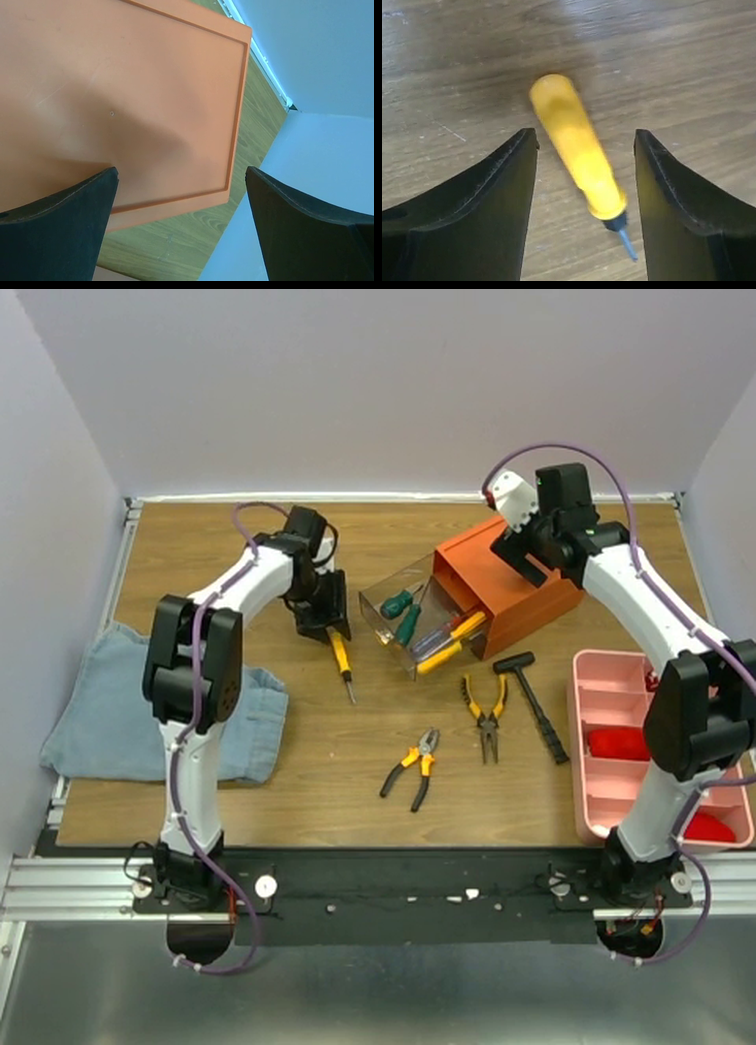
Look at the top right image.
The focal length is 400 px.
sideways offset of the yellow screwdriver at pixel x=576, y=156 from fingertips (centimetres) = left 0.4
